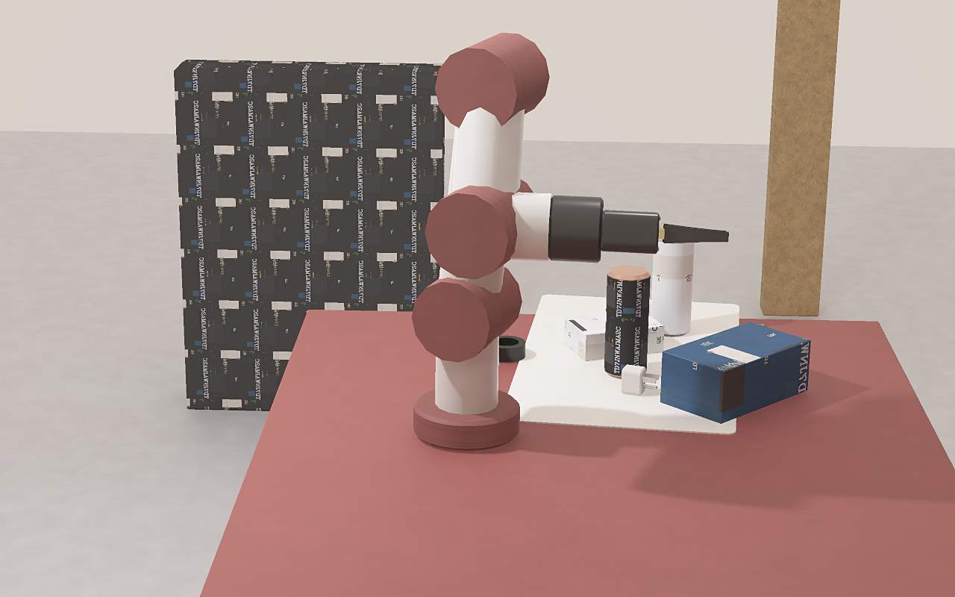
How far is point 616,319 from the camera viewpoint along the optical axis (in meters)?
2.343

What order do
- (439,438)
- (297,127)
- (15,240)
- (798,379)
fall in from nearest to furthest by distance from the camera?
1. (439,438)
2. (798,379)
3. (297,127)
4. (15,240)

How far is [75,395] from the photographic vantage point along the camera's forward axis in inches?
174.10

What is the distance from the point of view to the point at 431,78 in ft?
13.418

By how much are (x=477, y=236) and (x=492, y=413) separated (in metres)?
0.264

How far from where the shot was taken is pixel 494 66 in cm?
200.0

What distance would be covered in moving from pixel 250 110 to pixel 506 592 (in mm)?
2464

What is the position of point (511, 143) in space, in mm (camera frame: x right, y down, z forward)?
(36, -164, 2020)

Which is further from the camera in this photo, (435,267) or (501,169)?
(435,267)

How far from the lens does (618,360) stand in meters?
2.357

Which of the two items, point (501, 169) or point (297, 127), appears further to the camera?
point (297, 127)

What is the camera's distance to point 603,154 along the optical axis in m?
6.720

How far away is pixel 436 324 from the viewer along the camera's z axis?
2.114 meters

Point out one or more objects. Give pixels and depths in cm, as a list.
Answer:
- charger (636, 380): 230.4 cm
- box (735, 372): 222.2 cm

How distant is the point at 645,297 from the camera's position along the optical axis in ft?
7.675

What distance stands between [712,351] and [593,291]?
116.00 inches

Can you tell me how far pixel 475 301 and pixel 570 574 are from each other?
1.197 feet

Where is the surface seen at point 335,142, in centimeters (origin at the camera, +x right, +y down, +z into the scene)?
(-30.8, -33.7, 414.1)
